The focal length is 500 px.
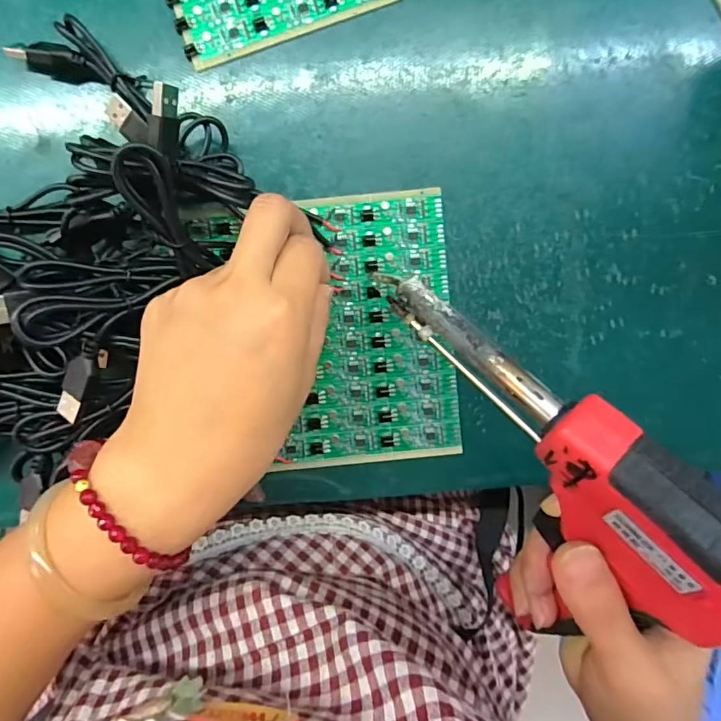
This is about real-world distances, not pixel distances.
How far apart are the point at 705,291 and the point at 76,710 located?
372mm

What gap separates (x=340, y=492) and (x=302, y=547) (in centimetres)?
7.7

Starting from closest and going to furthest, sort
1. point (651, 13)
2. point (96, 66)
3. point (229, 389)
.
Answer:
point (229, 389) < point (96, 66) < point (651, 13)

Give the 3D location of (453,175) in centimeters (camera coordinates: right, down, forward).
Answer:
(4.8, -9.9, 26.3)

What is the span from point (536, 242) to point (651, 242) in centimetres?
6.1

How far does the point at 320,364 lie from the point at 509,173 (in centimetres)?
14.3

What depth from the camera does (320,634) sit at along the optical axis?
257 mm

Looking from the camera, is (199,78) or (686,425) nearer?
(199,78)

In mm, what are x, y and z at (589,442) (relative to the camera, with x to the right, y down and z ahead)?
(81, 28, 190)

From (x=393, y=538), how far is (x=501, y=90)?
29.9 cm

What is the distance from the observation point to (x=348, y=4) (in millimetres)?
242

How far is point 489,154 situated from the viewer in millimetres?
264

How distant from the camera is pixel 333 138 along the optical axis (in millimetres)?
254

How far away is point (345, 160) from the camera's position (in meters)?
0.26

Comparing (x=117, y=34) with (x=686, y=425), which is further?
(x=686, y=425)

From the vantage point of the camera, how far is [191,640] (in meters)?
0.28

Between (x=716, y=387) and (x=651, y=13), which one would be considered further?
(x=716, y=387)

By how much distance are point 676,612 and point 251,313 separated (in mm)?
188

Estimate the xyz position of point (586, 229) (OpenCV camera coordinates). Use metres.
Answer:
(0.120, -0.072, 0.273)

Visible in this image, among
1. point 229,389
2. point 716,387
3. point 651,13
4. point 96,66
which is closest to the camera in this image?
point 229,389

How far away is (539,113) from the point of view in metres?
0.26

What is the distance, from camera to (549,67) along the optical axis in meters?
0.26

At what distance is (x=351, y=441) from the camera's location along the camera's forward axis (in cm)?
27.6
